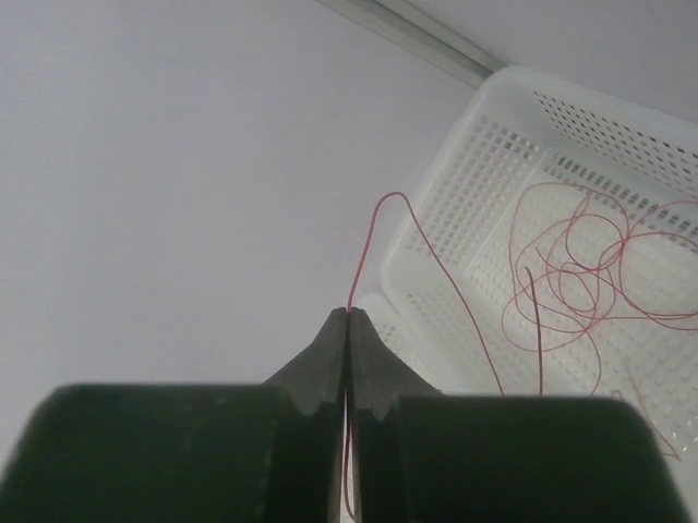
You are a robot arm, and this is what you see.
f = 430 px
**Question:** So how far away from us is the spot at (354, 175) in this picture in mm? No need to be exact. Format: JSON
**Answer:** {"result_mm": 457}

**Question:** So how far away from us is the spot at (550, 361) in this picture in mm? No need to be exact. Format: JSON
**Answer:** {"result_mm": 429}

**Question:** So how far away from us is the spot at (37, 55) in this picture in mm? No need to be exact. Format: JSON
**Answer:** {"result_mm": 289}

